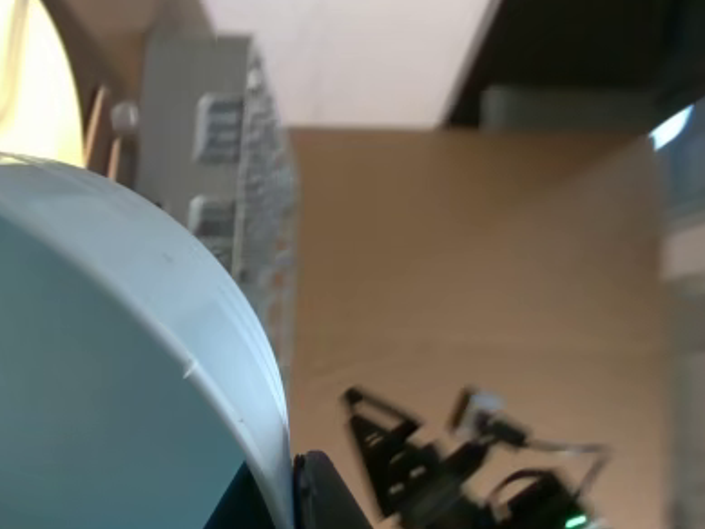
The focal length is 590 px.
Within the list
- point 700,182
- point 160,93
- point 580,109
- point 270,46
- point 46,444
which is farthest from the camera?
point 700,182

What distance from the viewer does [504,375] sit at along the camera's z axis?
111.0 centimetres

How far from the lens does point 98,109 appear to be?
16.61 inches

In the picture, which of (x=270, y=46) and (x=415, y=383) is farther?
(x=415, y=383)

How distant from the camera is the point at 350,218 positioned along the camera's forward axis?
1.158 meters

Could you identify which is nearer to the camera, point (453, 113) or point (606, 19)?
point (606, 19)

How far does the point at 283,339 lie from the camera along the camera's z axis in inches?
39.08

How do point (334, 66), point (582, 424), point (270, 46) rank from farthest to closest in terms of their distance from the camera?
point (582, 424)
point (334, 66)
point (270, 46)

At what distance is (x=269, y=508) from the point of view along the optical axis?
0.069m

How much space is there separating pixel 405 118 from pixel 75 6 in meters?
0.820

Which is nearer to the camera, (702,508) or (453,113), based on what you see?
(453,113)

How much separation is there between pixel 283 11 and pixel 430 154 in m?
0.481

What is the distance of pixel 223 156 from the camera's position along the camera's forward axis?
1.707 feet

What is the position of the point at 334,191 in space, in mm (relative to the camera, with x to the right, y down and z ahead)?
(-39, -144, 1167)

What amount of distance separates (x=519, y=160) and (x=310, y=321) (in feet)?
1.639

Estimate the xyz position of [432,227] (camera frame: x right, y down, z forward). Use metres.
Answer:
(0.147, -0.071, 1.150)

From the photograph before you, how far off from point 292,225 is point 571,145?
0.556 meters

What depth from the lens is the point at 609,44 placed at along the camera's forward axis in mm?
944

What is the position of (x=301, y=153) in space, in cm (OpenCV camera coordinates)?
(-10.4, -22.3, 117.9)

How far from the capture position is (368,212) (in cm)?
115.8

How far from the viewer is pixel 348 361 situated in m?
1.122

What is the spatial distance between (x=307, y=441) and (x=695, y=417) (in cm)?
147.6

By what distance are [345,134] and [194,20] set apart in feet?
1.713
